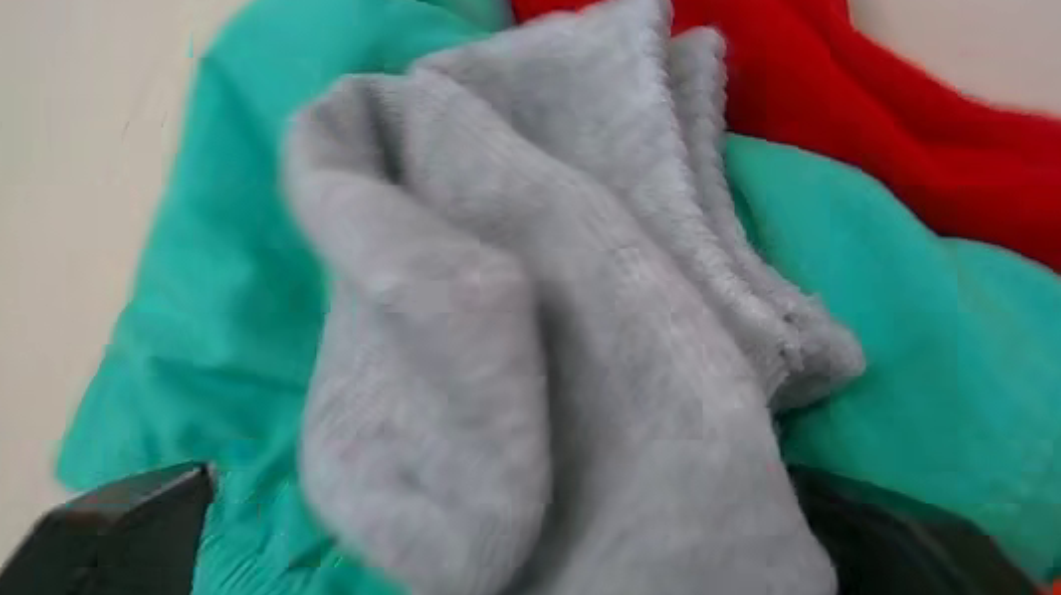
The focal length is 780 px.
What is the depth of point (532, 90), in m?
0.107
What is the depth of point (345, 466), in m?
0.087
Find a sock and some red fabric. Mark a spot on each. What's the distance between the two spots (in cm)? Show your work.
Sock: at (538, 436), depth ≈ 7.7 cm
Red fabric: at (990, 174), depth ≈ 10.1 cm
Gap in the image plane ≈ 7.1 cm
Depth gap = 10.1 − 7.7 = 2.4 cm
Total distance = √(gap in the image plane² + depth gap²) = √(7.1² + 2.4²) = 7.5 cm
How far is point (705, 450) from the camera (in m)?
0.073
